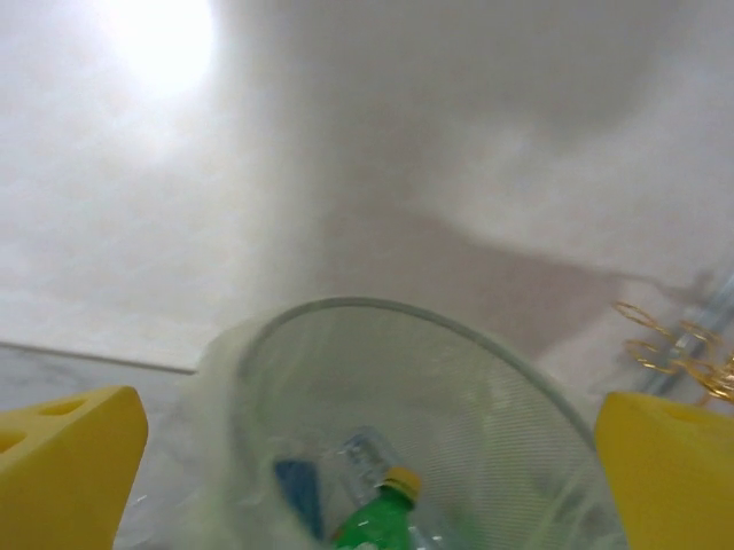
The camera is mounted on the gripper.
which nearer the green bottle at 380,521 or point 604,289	the green bottle at 380,521
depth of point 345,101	46.5 cm
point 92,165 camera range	46.1 cm
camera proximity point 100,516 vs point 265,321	point 100,516
